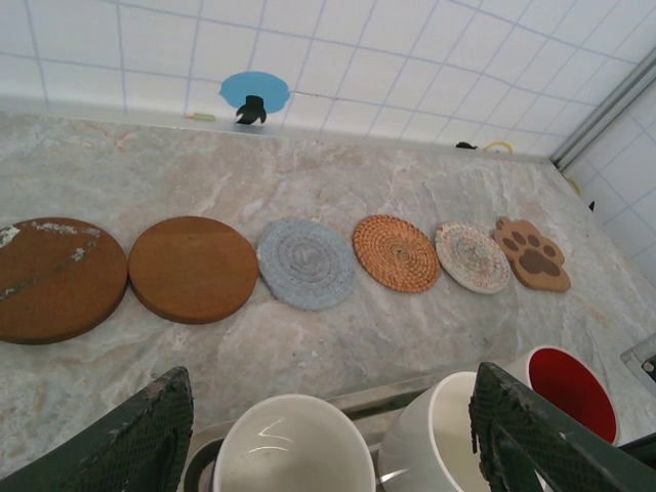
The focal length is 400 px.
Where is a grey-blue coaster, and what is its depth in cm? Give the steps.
Location: (305, 260)
Edges: (257, 245), (353, 284)
Apparent size = sqrt((353 - 257)^2 + (284 - 245)^2) = 104 px
Physical size: about 10.3 cm
Distance = focal length * physical size / apparent size = 400 * 10.3 / 104 = 39.6 cm
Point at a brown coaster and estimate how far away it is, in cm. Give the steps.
Location: (395, 251)
Edges: (358, 225), (434, 282)
Apparent size = sqrt((434 - 358)^2 + (282 - 225)^2) = 95 px
Physical size: about 10.7 cm
Distance = focal length * physical size / apparent size = 400 * 10.7 / 95 = 45.1 cm
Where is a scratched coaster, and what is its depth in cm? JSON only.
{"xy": [63, 265], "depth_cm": 31.0}
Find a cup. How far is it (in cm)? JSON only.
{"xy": [292, 443], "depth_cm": 27.0}
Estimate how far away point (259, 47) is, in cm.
47.2
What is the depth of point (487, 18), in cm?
52.4
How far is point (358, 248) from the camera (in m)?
0.439
